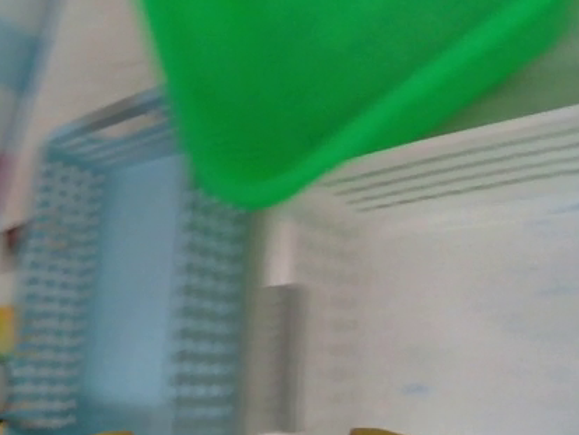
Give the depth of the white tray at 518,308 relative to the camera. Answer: ~31.3 cm
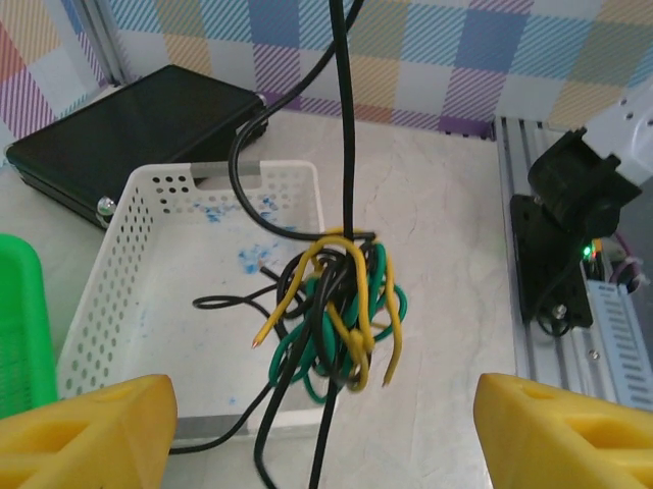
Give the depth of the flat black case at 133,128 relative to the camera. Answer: ~54.0 cm
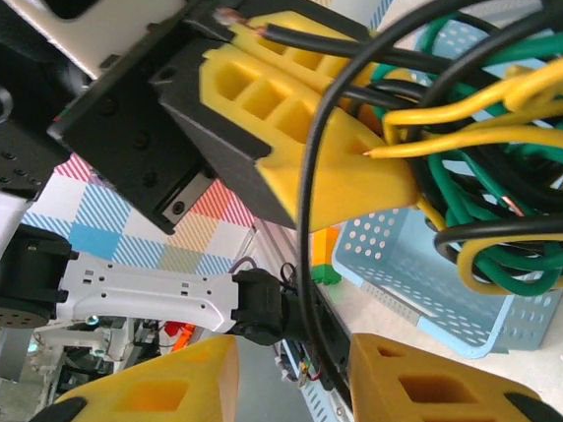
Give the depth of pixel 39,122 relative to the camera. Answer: ~19.9 cm
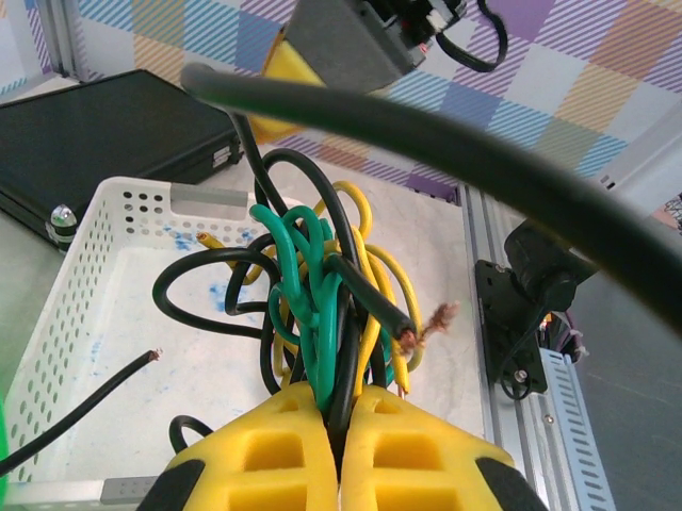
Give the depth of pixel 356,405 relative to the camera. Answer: ~8.3 cm
